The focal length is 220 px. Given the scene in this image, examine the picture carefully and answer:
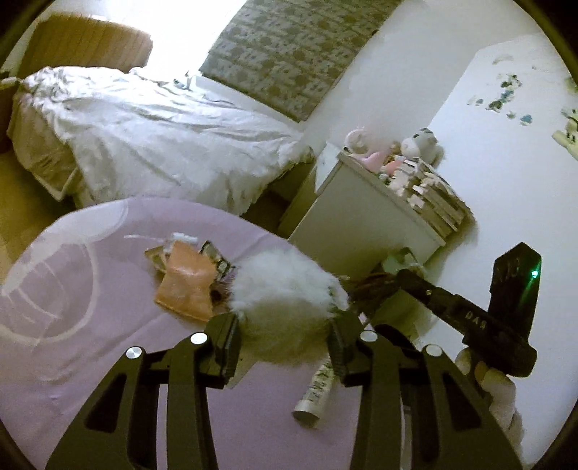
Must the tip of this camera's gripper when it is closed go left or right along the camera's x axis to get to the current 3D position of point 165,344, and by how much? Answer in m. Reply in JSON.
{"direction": "left", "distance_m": 0.118}

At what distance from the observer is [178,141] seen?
66.9 centimetres

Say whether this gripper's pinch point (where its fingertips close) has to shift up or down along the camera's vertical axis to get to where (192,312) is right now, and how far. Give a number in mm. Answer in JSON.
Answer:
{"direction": "down", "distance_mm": 44}

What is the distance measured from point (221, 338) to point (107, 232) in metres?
0.254

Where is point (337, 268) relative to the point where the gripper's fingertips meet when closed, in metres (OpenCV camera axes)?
(0.234, 0.080, 0.815)

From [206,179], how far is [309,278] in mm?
581

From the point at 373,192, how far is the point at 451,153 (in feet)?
3.017

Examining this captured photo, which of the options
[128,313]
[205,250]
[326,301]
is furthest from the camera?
[205,250]

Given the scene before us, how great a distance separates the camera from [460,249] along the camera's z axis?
2.432 feet

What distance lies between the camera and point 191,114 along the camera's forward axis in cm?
137.7

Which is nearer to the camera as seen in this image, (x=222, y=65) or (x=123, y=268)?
(x=123, y=268)

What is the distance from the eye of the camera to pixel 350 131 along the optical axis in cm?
174.0

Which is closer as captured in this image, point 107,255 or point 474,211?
point 107,255

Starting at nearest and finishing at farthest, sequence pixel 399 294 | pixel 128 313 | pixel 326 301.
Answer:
pixel 326 301, pixel 128 313, pixel 399 294

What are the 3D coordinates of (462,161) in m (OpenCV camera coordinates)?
(1.055, -0.472, 0.934)

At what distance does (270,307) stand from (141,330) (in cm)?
16.7

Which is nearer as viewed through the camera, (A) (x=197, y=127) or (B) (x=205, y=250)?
(B) (x=205, y=250)

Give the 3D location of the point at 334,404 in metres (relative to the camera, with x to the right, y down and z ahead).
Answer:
(0.065, 0.209, 0.225)

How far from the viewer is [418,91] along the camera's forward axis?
1.421 meters

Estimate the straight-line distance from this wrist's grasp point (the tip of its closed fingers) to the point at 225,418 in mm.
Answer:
145

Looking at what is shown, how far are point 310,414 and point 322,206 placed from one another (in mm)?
725

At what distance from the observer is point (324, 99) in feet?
5.441

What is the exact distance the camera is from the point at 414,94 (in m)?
1.448

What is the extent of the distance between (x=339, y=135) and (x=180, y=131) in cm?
142.1

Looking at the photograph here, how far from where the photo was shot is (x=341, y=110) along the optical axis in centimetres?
167.5

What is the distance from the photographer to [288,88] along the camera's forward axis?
166.1 centimetres

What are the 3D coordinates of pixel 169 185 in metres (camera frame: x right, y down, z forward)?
(-0.279, -0.136, 0.479)
